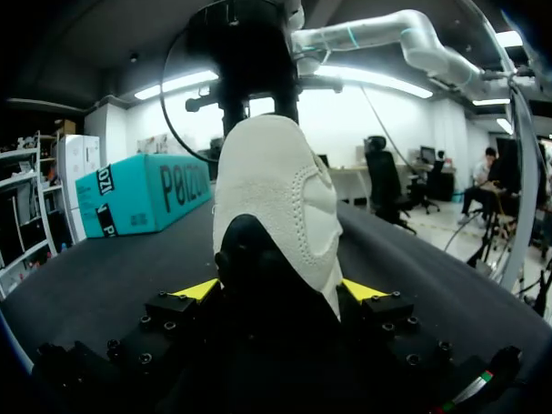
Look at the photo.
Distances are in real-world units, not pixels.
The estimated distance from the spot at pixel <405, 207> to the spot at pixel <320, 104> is 230.1 centimetres.
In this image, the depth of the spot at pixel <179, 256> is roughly 22.0 centimetres.
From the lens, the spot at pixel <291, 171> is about 8.3 centimetres away.
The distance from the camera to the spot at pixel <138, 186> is 30.3 centimetres.
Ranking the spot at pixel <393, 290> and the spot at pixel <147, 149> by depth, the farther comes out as the spot at pixel <147, 149>.
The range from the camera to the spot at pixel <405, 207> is 169.1 centimetres.
